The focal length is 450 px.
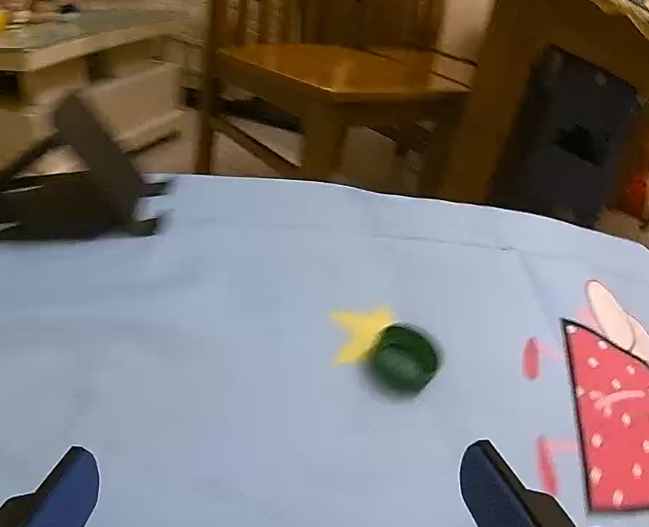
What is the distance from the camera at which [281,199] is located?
323mm

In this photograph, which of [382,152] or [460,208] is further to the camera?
[382,152]

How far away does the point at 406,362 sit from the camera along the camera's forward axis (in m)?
0.206

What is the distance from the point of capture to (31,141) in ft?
3.166

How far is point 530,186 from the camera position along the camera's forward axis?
1.406 metres

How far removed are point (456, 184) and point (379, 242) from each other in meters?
0.662

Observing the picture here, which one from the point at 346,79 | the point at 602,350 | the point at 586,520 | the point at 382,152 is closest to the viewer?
the point at 586,520

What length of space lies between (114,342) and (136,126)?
127.0 centimetres

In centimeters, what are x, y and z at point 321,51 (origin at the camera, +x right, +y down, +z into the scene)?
(0.5, -51.6, 99.8)

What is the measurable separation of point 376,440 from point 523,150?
4.696ft

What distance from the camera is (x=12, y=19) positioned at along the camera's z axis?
1.072m

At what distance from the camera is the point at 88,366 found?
0.182 meters

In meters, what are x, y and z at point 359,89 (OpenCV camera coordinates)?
(0.064, -0.303, 0.735)

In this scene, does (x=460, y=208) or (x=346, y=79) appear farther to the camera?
(x=346, y=79)

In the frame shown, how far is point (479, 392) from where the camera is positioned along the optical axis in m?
0.214

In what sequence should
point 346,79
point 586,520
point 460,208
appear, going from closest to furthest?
point 586,520 → point 460,208 → point 346,79

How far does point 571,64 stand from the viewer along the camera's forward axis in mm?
1163

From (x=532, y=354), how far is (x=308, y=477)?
0.157m

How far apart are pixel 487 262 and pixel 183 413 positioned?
229 millimetres

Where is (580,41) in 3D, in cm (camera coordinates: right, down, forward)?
(47.3, -41.9, 64.6)

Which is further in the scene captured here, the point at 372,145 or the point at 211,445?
the point at 372,145

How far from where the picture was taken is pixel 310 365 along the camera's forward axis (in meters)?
0.209

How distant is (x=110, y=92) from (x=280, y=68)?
644 mm
